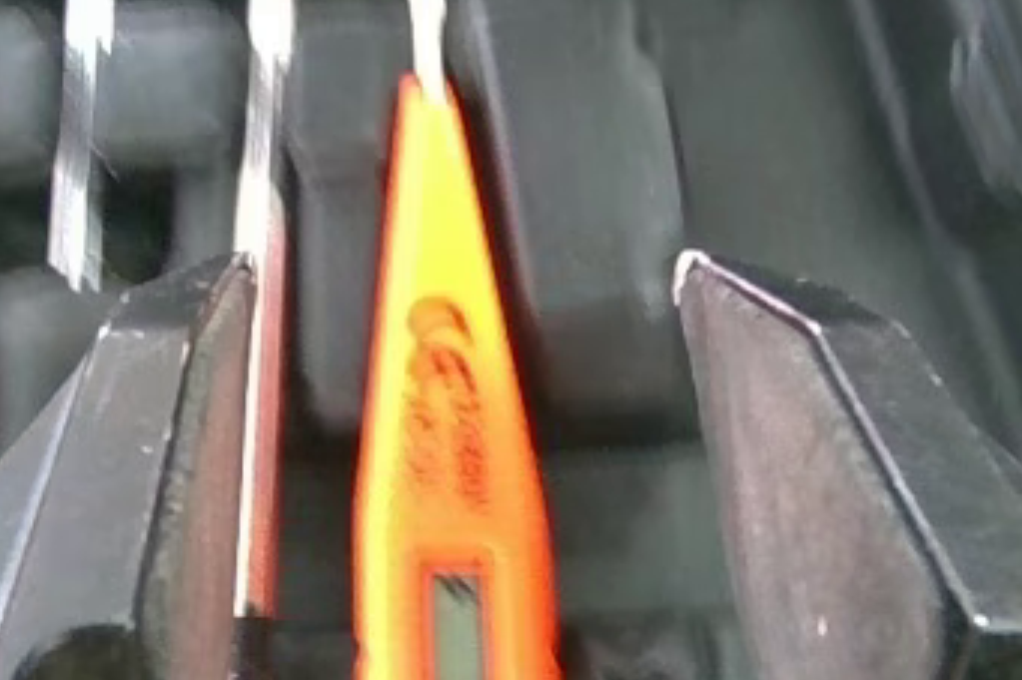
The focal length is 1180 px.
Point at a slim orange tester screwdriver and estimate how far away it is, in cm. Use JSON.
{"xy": [436, 534], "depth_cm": 11.0}
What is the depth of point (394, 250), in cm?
12.4
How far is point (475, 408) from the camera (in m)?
0.116
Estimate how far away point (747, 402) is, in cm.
12.5
